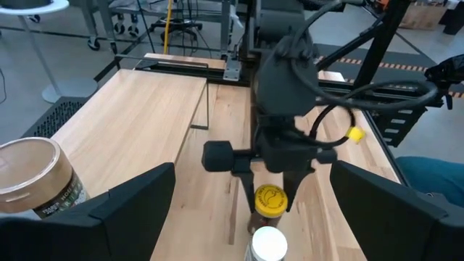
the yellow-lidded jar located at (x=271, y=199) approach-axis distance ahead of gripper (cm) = 18.6
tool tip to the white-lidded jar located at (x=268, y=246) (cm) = 22.5
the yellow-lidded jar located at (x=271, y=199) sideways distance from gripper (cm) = right by 4.3
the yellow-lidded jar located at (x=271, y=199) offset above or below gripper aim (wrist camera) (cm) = down by 14.8
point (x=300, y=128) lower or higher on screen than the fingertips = higher
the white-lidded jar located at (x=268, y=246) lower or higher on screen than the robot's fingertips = lower
